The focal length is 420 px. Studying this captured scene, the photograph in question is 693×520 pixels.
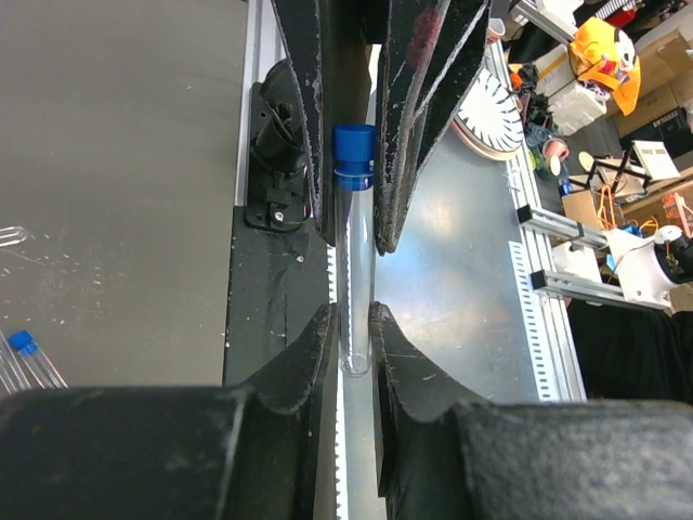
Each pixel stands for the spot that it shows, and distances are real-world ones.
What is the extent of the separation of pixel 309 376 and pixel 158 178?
402 mm

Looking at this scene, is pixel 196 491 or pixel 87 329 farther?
pixel 87 329

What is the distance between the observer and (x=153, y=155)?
42.9cm

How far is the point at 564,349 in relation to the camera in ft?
2.322

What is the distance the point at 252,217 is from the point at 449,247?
0.309 metres

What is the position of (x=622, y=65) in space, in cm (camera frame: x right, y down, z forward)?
(172.3, -124.5, 266.9)

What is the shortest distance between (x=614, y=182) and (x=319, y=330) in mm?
3207

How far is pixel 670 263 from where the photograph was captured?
32.93 inches

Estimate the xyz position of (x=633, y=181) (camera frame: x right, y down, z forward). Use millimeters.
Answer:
(1915, -538, 2844)

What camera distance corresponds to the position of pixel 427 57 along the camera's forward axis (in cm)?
10.1

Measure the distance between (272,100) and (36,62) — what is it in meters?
0.227

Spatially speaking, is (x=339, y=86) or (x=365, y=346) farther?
(x=365, y=346)

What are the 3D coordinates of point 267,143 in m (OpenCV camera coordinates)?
(-0.091, -0.127, 0.459)

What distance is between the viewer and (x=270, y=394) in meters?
0.073

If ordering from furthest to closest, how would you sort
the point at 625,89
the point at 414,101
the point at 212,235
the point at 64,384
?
the point at 625,89
the point at 212,235
the point at 64,384
the point at 414,101

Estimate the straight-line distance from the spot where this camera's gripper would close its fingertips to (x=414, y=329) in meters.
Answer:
0.403

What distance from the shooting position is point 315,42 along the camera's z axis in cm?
10.7

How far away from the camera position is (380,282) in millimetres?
536

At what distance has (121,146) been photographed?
415 mm

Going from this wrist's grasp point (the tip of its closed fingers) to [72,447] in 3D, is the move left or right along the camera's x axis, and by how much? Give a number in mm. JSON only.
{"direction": "left", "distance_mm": 22}

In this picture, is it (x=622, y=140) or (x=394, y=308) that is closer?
(x=394, y=308)

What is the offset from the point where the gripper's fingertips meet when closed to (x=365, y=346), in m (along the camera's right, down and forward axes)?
(0.004, 0.010, -0.003)

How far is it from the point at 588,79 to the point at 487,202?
2.648 m

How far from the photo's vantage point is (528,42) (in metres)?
1.383

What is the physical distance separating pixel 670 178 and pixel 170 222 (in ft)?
10.823

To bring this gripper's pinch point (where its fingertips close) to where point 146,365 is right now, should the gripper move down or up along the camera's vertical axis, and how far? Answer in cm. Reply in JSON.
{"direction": "down", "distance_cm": 7.1}

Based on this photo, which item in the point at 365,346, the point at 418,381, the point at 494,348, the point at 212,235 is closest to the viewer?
the point at 418,381
